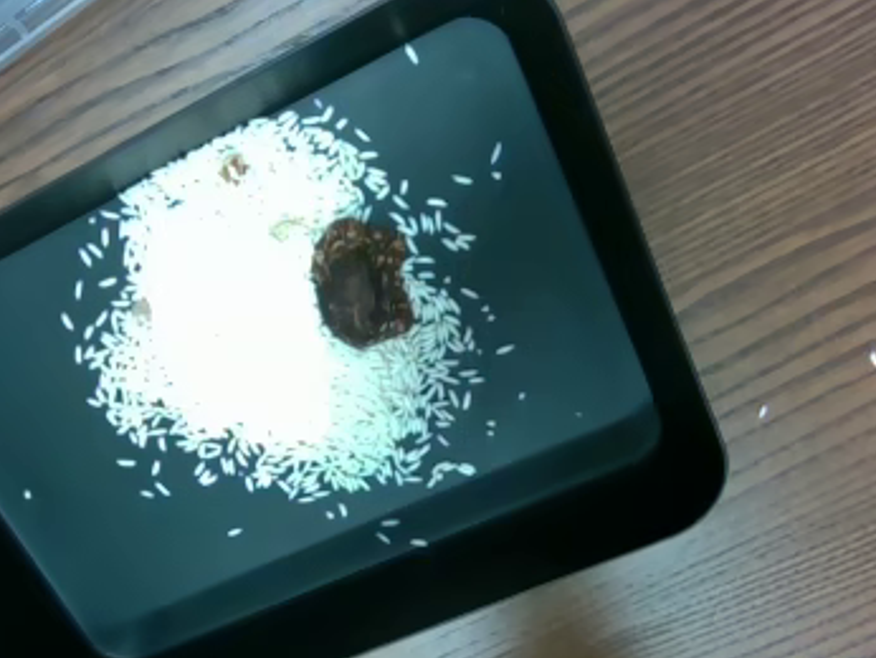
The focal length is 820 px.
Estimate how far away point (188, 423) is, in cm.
30.9
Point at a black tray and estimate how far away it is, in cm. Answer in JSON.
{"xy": [122, 641], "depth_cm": 34.6}
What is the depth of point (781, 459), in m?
0.306
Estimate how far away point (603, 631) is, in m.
0.336
